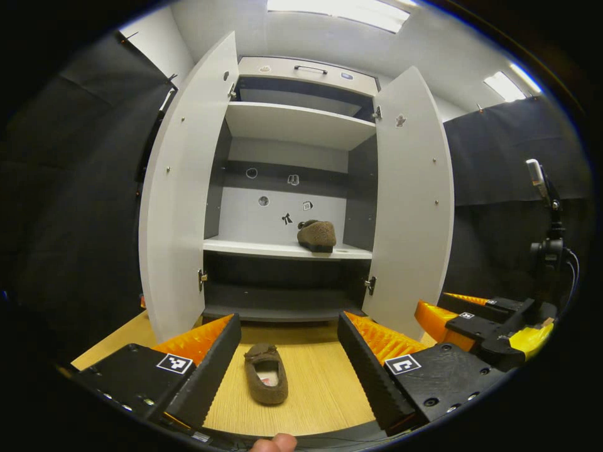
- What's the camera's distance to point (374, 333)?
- 10.9 cm.
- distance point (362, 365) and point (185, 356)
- 9.9 cm.
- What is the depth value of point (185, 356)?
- 7.1 cm.
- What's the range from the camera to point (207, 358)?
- 7.3 cm.
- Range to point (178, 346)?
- 7.8 cm.
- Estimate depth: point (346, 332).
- 13.1 cm.
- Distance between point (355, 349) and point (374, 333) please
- 1.8 cm.
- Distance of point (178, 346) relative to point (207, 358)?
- 2.2 cm.
